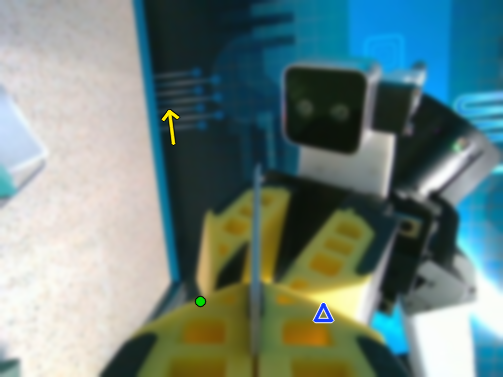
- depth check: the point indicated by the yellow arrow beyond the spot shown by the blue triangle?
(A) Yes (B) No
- (A) Yes
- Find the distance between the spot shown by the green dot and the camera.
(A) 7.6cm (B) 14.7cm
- (A) 7.6cm
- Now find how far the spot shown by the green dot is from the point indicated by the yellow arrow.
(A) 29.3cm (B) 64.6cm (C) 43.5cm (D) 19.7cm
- (B) 64.6cm
